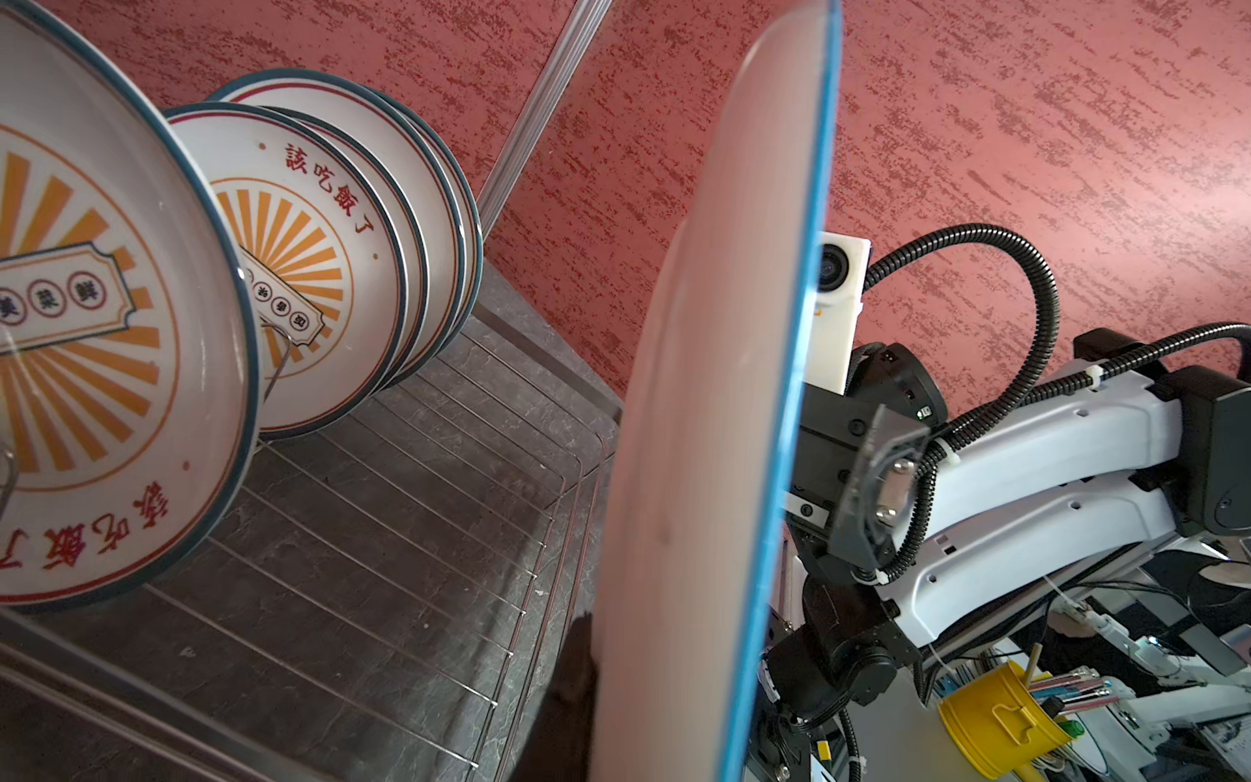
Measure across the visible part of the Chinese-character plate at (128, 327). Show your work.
Real size: about 16.2 cm
Edges: (129, 82), (129, 586)
Size in the image = 586 - 82 = 504 px
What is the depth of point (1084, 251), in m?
0.542
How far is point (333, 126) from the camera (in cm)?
27.3
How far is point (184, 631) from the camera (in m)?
0.212
